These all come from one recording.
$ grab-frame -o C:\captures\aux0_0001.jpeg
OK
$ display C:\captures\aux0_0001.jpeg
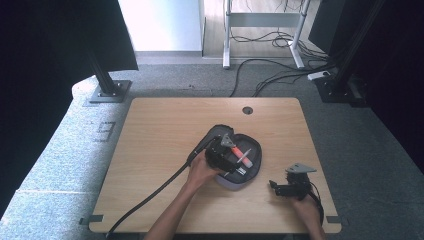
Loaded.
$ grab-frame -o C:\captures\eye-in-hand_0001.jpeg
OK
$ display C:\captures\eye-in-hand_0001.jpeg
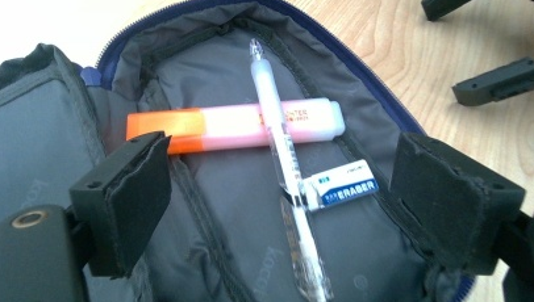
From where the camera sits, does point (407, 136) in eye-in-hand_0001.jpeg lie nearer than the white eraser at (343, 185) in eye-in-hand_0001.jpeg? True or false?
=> True
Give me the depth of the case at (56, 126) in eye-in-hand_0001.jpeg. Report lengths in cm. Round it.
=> 14 cm
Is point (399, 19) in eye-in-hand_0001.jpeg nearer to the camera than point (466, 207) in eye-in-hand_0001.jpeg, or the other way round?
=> Point (466, 207) in eye-in-hand_0001.jpeg
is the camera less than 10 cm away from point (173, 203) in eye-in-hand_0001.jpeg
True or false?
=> False
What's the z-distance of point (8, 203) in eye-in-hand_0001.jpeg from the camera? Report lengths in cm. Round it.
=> 13 cm
